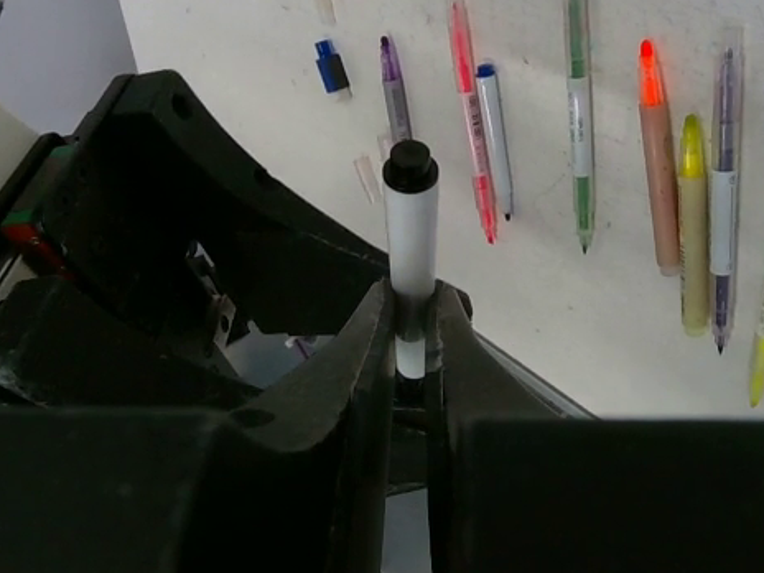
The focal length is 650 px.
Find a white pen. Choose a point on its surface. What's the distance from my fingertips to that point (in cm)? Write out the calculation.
Where the fingertips would meet: pixel (415, 295), depth ≈ 14.9 cm
White pen: pixel (484, 73), depth ≈ 32.9 cm
Forward = object depth - fingertip depth = 32.9 - 14.9 = 18.0 cm
Right of the fingertips ≈ 2.8 cm
Down from the fingertips ≈ -9.3 cm
Total distance = sqrt(forward^2 + right^2 + down^2) = sqrt(18.0^2 + 2.8^2 + (-9.3)^2) = 20.5 cm
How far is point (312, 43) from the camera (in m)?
0.439
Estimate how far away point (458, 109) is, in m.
0.363
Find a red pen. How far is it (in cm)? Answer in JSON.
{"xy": [455, 0], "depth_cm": 32.7}
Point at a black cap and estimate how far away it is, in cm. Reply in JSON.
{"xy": [412, 172], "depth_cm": 11.1}
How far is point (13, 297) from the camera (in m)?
0.126
